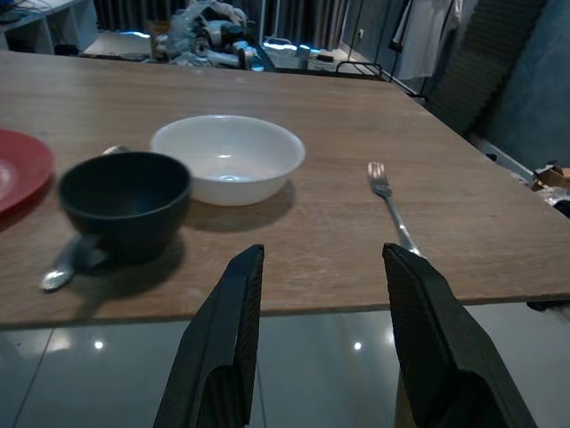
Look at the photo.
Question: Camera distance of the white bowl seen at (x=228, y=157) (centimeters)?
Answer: approximately 42.1 cm

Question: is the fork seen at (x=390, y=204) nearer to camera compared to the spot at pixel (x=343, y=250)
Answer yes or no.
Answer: no

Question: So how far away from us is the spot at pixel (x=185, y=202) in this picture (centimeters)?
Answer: approximately 27.3 cm

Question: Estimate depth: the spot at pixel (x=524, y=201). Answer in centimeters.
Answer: approximately 46.7 cm

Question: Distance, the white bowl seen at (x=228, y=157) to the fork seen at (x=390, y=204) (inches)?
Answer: approximately 7.6 in

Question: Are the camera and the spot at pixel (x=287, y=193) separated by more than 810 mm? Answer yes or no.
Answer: no

